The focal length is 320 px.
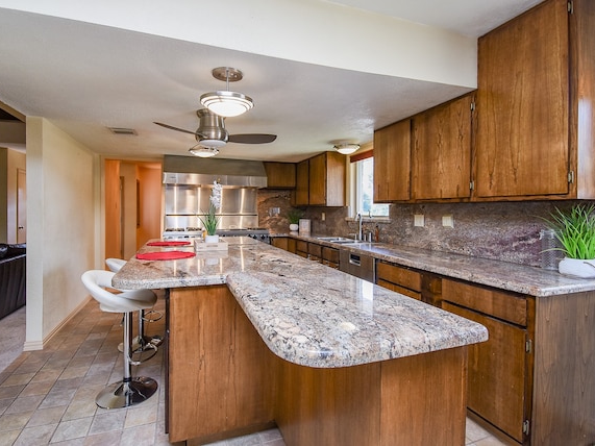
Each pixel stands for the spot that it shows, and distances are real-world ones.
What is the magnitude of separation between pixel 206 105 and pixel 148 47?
389 millimetres

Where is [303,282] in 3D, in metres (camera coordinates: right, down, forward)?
(0.03, 0.27, 1.44)

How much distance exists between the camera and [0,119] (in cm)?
426

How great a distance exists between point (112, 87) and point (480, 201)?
2.67 meters

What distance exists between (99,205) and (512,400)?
213 inches

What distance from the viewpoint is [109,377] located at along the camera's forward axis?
2.38 metres

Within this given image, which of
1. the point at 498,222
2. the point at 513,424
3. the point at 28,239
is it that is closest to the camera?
the point at 513,424

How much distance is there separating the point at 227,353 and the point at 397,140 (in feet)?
7.86

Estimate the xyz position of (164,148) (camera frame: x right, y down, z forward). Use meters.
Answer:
(-1.81, -1.01, 4.30)

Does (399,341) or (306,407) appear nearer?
(399,341)

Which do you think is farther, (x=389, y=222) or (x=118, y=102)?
(x=389, y=222)

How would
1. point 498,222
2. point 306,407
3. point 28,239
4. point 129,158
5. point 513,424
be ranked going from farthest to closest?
point 129,158, point 28,239, point 498,222, point 513,424, point 306,407

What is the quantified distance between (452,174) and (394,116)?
0.79 meters

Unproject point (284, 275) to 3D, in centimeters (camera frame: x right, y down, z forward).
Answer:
(-6, 26, 160)

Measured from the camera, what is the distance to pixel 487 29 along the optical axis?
6.76ft

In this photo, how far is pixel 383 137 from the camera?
10.6ft

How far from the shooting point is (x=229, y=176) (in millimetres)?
4961

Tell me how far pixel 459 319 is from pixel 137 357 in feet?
8.82

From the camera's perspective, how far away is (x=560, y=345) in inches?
63.5

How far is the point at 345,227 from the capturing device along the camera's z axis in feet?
15.1

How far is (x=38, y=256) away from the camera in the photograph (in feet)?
9.45

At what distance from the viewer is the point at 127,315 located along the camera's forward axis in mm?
2081

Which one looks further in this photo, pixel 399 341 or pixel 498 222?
pixel 498 222
